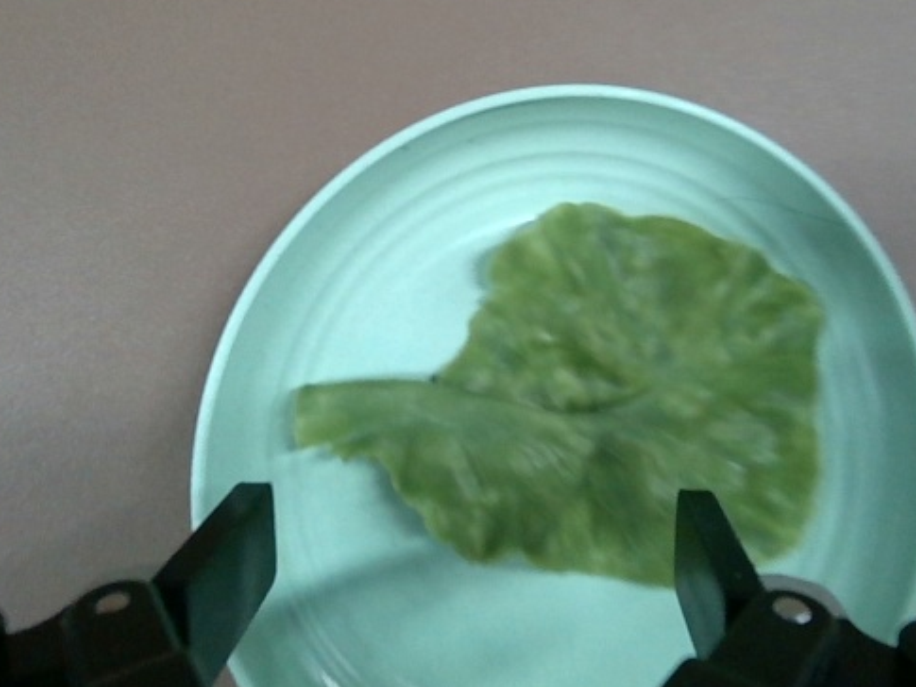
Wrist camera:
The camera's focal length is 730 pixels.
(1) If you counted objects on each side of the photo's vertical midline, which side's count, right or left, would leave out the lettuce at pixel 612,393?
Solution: Left
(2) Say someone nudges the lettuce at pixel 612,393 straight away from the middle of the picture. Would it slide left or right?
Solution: Right
